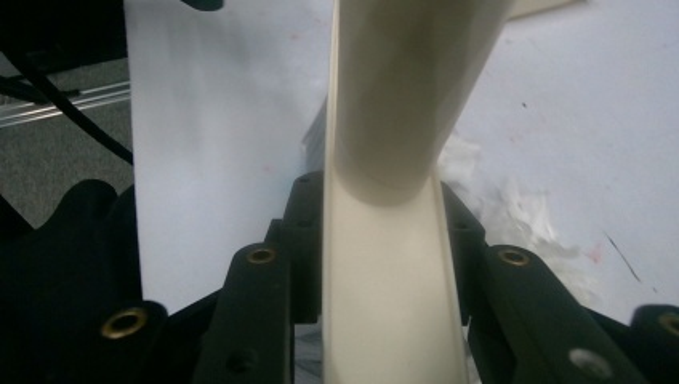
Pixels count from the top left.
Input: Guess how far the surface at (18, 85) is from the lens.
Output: 110.9 cm
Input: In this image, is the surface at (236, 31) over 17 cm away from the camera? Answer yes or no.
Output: yes
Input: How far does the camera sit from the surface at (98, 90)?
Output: 111.6 cm
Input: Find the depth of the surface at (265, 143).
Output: 19.1 cm
